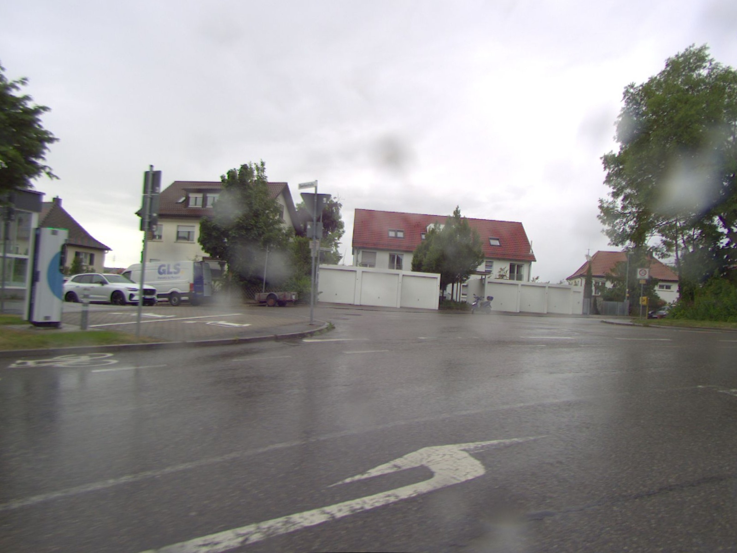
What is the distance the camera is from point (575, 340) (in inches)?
427

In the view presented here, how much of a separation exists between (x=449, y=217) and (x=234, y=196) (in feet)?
55.3

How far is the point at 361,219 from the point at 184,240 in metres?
21.0

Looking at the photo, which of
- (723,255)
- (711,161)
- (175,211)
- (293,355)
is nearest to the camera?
(293,355)

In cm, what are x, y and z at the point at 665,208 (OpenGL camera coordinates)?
(1565, 347, -2407)

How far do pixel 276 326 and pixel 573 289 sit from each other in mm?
38756

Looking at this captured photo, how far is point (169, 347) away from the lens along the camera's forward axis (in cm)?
786

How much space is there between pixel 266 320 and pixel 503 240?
44.6 meters

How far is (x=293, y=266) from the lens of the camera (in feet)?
112

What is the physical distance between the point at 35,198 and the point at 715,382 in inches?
713

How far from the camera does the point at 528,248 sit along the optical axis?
51.1m

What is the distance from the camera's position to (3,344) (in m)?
6.83

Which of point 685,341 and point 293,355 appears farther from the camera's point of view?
point 685,341

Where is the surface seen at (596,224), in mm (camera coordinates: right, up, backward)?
(14059, 3113, -28137)

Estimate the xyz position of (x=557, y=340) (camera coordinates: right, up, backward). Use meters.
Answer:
(4.43, -1.44, -10.70)

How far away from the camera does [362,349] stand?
27.9ft

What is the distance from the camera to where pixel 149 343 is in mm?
7876

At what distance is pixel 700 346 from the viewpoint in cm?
1034

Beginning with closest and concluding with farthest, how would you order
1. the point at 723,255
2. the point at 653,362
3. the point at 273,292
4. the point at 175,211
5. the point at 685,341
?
the point at 653,362 < the point at 685,341 < the point at 273,292 < the point at 723,255 < the point at 175,211

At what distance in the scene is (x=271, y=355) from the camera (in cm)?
751

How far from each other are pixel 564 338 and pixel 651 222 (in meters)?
21.8

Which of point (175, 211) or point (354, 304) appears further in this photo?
point (175, 211)

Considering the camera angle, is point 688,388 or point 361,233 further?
point 361,233
